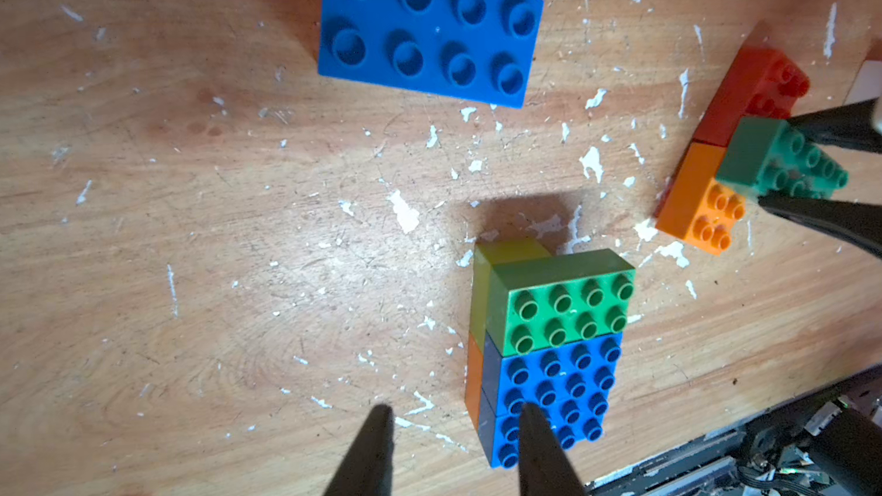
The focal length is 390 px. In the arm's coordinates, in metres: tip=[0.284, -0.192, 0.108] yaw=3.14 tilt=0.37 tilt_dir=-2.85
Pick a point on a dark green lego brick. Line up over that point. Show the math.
Dark green lego brick: at (556, 299)
Where the gripper would land: (382, 250)
Offset right in the image ≈ 0.063 m
Offset up in the image ≈ -0.012 m
Image right, in the arm's axes = (cos(yaw), sin(yaw)) = (cos(3.14), sin(3.14)) = (-1.000, 0.002)
Image up, in the arm's axes = (-sin(yaw), cos(yaw)) = (-0.002, -1.000)
Move = offset right * image right + offset up * image up = 0.063 * (-1.000, 0.002) + (-0.012) * (-0.002, -1.000) = (-0.063, 0.012) m
Target = tip + move = (0.284, -0.192) + (-0.063, 0.012) = (0.221, -0.180) m
Distance to move = sqrt((-0.063)^2 + 0.012^2) = 0.064 m
Already lined up (within 0.02 m)? 0.064 >= 0.02, so no
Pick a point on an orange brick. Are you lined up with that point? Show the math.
Orange brick: at (700, 214)
Where the gripper would land: (382, 250)
Offset right in the image ≈ 0.160 m
Offset up in the image ≈ 0.002 m
Image right, in the arm's axes = (cos(yaw), sin(yaw)) = (cos(3.14), sin(3.14)) = (-1.000, 0.002)
Image up, in the arm's axes = (-sin(yaw), cos(yaw)) = (-0.002, -1.000)
Move = offset right * image right + offset up * image up = 0.160 * (-1.000, 0.002) + 0.002 * (-0.002, -1.000) = (-0.160, -0.002) m
Target = tip + move = (0.284, -0.192) + (-0.160, -0.002) = (0.124, -0.194) m
Distance to move = sqrt((-0.160)^2 + (-0.002)^2) = 0.160 m
Lined up (within 0.02 m)? 0.160 >= 0.02, so no
